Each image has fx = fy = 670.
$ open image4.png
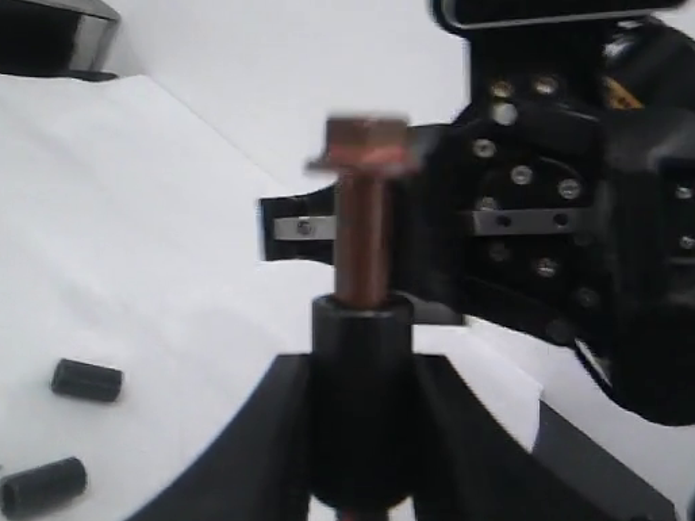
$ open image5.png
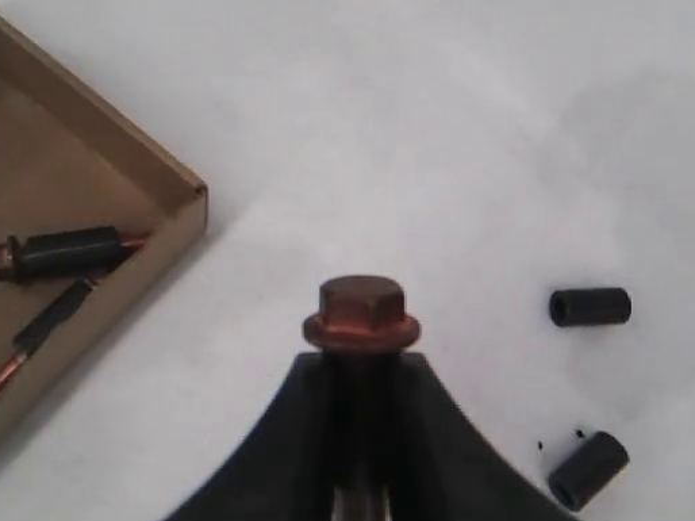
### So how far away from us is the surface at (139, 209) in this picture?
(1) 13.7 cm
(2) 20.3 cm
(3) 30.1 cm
3

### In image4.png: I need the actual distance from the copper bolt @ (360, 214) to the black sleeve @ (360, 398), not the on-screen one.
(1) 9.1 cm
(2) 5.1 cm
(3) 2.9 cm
3

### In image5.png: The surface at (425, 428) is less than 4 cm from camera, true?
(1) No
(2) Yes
1

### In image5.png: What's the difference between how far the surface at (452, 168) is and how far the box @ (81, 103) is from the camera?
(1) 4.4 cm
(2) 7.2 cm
2

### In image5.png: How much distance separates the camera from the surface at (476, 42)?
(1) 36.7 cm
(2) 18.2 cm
1

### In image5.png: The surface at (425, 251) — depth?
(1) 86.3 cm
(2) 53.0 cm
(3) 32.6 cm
3

